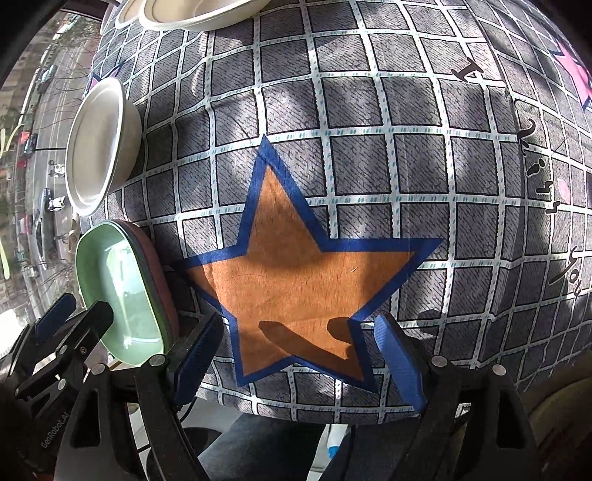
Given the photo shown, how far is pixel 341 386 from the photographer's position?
0.207 metres

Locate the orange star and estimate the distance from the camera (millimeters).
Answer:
(296,266), 188 millimeters

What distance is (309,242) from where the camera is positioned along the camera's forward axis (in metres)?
0.181

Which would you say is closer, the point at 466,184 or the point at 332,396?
the point at 466,184

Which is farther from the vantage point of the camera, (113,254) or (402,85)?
(113,254)

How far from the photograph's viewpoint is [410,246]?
16.5 cm

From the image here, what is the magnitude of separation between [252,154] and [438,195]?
15.4cm

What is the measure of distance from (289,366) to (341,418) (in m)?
0.103

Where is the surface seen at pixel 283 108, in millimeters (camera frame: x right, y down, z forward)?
(-13, -117, 160)

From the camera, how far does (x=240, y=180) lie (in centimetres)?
18.2

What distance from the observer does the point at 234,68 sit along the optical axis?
6.18 inches

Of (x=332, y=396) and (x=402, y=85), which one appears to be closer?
(x=402, y=85)

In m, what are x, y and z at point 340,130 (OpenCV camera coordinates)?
(0.032, -0.093, 0.156)

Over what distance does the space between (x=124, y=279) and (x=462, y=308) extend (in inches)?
15.46

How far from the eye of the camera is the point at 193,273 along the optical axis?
0.703ft

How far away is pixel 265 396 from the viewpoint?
0.234 meters

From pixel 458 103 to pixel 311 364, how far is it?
28.0cm

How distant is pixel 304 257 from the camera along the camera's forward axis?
0.185m
